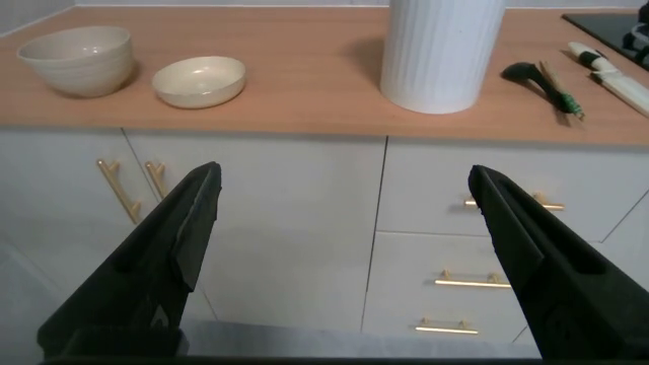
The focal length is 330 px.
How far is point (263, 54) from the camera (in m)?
0.602
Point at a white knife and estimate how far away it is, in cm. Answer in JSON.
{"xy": [608, 75], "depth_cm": 51.7}
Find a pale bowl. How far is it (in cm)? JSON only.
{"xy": [77, 59], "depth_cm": 42.3}
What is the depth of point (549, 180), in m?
0.495
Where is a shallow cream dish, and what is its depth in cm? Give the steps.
Location: (199, 82)
Endpoints: (155, 92), (245, 72)
Span in pixels = sqrt((245 - 155)^2 + (92 - 72)^2) = 92 px
True span ≈ 13.5 cm
Depth = focal length * true span / span in pixels = 330 * 13.5 / 92 = 48.4 cm
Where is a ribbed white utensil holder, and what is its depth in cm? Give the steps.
Location: (440, 51)
Endpoints: (385, 47), (488, 59)
Span in pixels = sqrt((488 - 385)^2 + (59 - 47)^2) = 104 px
True span ≈ 13.1 cm
Depth = focal length * true span / span in pixels = 330 * 13.1 / 104 = 41.6 cm
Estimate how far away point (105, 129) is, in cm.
47.8
